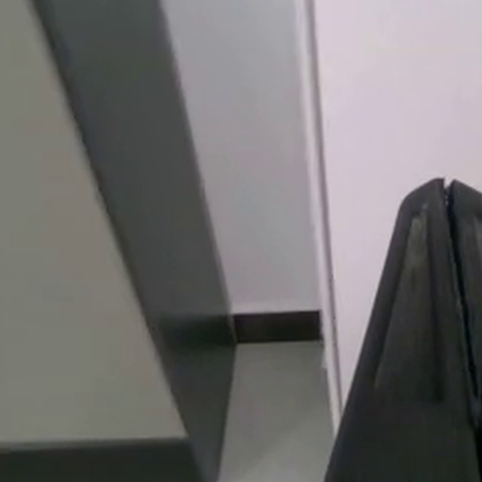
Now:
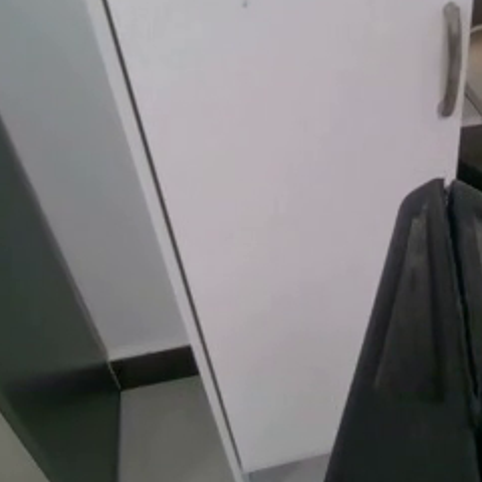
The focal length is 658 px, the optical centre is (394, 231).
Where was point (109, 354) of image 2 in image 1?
[232, 307]
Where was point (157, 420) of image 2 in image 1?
[268, 377]
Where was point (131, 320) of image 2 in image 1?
[257, 279]
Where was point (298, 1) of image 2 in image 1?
out of view
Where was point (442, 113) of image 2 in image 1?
out of view
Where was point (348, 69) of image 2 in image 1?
out of view
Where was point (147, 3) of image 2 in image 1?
out of view
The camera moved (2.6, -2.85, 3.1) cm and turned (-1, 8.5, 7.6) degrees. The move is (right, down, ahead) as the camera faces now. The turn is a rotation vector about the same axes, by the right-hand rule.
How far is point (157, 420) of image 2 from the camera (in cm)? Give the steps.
Same point in image 1: (268, 377)
Lens distortion: small
Without the rotation = (268, 377) rotated by (1, -8.5, -7.6) degrees = (185, 393)
Disparity in x = 185 - 157 = 28 px
Pixels from centre = 185 - 394 = -209 px
Depth = (focal length · move right - pixels from centre · move ahead) / disparity = (658 · 2.6 - (-209) · 3.1) / 28 = (1710.8 - (-647.9)) / 28 = 2358.7 / 28 = 84.2 cm
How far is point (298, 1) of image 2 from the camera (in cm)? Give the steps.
Same point in image 1: out of view, so can't triangulate
Depth by eye ≈ 39.0 cm
